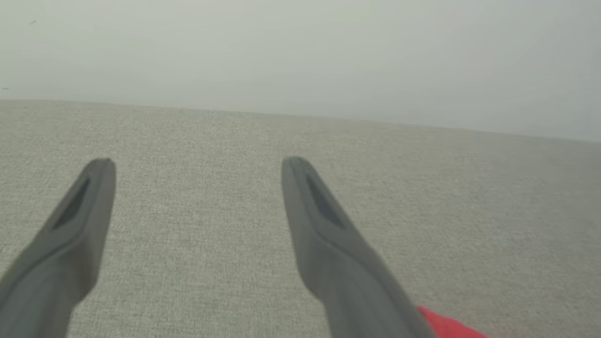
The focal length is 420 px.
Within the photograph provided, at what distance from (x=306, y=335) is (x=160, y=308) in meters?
0.08

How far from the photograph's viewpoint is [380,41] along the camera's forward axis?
0.63 meters

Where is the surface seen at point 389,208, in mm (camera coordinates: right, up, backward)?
(67, -30, -356)

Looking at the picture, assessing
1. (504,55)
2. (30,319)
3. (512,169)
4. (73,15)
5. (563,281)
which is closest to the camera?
(30,319)

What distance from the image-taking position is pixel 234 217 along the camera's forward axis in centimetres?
31.5

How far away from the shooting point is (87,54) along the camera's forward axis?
584mm

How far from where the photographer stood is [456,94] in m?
0.70

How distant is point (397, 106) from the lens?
69.5 cm

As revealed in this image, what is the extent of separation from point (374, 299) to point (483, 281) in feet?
0.86

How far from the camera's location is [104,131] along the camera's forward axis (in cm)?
39.8

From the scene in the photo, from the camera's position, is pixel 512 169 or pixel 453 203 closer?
pixel 453 203

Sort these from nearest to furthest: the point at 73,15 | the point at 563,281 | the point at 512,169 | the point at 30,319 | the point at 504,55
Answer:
the point at 30,319 < the point at 563,281 < the point at 512,169 < the point at 73,15 < the point at 504,55

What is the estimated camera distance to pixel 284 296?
0.870 feet

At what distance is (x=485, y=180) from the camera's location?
417mm

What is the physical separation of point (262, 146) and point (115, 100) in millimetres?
341

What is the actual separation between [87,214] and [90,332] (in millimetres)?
179

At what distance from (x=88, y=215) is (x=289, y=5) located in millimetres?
558

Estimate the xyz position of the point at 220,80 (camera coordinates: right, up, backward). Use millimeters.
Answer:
(-121, 135, -630)

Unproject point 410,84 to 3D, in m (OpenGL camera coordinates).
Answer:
(0.162, 0.128, -0.677)

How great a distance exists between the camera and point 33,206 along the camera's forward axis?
0.29 metres

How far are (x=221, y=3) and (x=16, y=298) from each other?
570 mm

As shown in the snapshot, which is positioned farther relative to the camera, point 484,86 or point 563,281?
point 484,86
